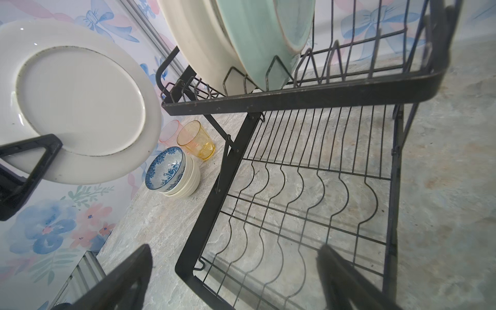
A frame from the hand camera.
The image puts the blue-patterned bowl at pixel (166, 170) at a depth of forty-seven centimetres.
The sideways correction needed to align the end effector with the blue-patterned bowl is eighteen centimetres left.
